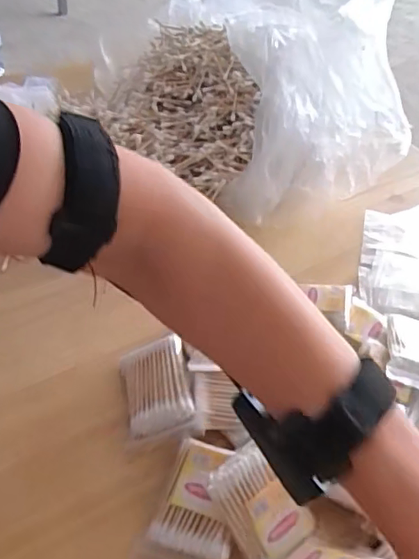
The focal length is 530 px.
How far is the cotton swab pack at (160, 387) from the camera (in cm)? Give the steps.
Endpoints: (168, 334), (190, 435)
Physical size ≈ 8.3 cm
Size in pixels = sqrt((190 - 168)^2 + (435 - 334)^2) = 103 px
Distance = focal length * physical size / size in pixels = 530 * 8.3 / 103 = 42.7 cm
